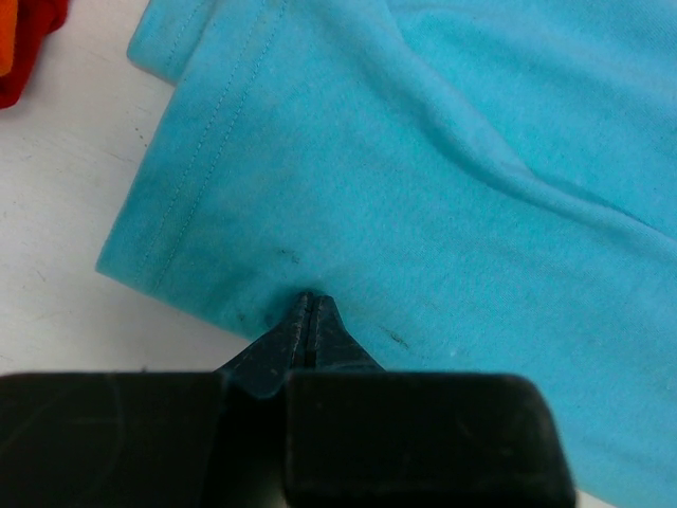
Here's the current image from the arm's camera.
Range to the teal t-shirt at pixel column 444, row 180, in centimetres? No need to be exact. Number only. 14
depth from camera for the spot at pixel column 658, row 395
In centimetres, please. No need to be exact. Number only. 16
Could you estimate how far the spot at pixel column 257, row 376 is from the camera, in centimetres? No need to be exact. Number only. 8
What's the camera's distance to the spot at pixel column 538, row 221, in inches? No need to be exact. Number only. 6
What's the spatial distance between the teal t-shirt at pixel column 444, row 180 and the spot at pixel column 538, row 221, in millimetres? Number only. 38
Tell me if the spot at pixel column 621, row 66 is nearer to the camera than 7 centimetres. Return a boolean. false
